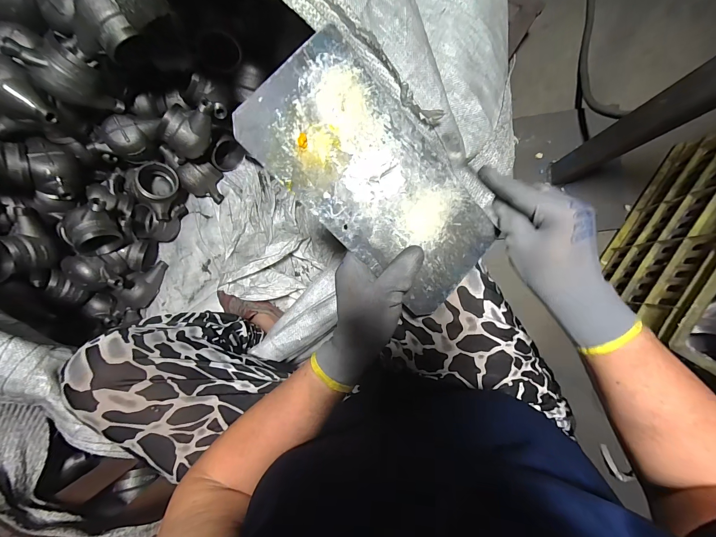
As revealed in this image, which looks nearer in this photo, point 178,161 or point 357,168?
point 357,168

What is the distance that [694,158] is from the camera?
638 millimetres

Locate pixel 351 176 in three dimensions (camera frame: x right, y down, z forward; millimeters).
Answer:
(-5, -77, 258)

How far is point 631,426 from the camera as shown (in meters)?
0.249

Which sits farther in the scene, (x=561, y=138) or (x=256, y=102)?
(x=561, y=138)

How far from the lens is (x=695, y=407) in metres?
0.231

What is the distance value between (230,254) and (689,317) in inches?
32.20

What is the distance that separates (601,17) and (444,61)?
2.026ft

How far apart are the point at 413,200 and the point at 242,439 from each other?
268 mm

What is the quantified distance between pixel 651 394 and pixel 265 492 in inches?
12.60

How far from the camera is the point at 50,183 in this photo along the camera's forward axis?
64.9 centimetres

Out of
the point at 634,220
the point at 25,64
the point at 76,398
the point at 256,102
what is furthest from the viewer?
the point at 634,220

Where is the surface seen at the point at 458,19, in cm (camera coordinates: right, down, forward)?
(14.6, -36.1, 44.8)

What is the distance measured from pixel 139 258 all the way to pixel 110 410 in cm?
55.7

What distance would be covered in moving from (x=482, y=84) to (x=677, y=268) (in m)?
0.463

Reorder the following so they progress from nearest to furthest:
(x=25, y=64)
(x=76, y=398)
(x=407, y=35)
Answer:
(x=76, y=398) < (x=407, y=35) < (x=25, y=64)

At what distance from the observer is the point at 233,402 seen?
1.179ft

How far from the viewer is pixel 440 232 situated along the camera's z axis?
0.287 metres

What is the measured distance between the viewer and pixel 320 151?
24.8cm

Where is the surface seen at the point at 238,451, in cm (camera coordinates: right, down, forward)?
(-10.8, 16.6, 28.0)

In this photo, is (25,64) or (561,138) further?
(561,138)

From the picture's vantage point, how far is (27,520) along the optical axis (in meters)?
0.414

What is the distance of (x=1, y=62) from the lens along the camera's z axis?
0.506 meters
